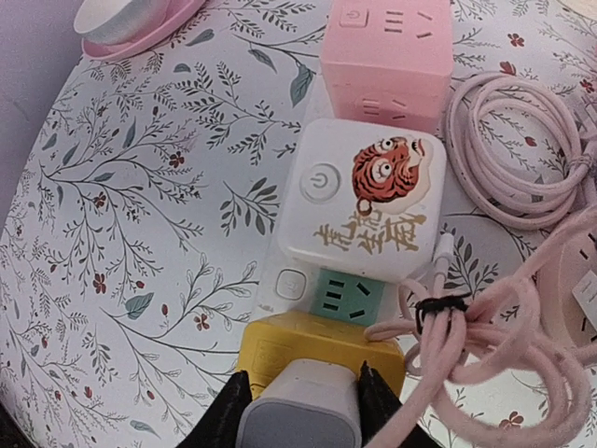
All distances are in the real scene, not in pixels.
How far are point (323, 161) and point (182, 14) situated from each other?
25.8 cm

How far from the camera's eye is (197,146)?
0.781 feet

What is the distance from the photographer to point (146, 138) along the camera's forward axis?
254 mm

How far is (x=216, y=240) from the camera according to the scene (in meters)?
0.216

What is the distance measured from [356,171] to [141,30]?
28.2 cm

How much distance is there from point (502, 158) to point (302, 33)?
0.189 meters

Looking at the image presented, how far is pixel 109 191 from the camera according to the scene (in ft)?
0.826

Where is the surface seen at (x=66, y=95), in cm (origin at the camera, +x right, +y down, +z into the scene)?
(-30.1, -16.3, 31.2)

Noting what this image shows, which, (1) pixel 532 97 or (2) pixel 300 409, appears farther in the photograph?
(1) pixel 532 97

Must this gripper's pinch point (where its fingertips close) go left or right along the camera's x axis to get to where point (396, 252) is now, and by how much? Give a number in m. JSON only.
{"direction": "right", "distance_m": 0.031}

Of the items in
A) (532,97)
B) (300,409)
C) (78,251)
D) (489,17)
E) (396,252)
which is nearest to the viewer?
(300,409)

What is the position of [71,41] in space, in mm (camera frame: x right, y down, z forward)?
(-352, -278, 346)

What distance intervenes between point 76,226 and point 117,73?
0.175 m

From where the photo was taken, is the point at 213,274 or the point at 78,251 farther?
the point at 78,251

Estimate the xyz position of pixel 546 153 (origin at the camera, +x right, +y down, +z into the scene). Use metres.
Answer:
(0.175, -0.049, 0.176)

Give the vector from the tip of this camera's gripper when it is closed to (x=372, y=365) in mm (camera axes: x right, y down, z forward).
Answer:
(23, -4, 5)

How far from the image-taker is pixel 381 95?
0.140 meters

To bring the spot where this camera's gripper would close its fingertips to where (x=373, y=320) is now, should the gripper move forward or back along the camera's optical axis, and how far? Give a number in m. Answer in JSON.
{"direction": "forward", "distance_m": 0.060}

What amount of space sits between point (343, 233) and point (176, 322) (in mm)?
161

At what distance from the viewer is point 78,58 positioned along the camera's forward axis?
14.25 inches

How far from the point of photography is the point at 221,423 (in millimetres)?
63

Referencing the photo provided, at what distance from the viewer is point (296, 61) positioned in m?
0.235

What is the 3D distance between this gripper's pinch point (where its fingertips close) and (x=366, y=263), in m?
0.045

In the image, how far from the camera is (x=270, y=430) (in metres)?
0.065

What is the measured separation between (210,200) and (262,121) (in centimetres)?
7.0

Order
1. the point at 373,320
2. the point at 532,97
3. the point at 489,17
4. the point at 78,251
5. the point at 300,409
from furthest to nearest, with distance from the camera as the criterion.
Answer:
the point at 78,251
the point at 489,17
the point at 532,97
the point at 373,320
the point at 300,409

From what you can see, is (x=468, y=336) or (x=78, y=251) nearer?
(x=468, y=336)
